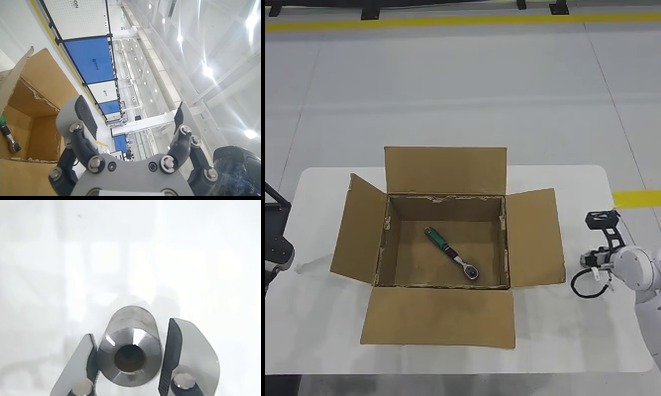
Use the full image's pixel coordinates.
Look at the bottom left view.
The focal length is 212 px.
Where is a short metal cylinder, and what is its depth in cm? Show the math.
Position in the image: (130, 357)
Edges: (99, 346), (161, 346)
Size in the image = 161 - 99 = 62 px
Physical size ≈ 3.0 cm
Distance = focal length · physical size / size in the image = 212 · 3.0 / 62 = 10.3 cm
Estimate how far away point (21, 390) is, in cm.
19.4
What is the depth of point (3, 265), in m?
0.154
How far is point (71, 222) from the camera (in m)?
0.141
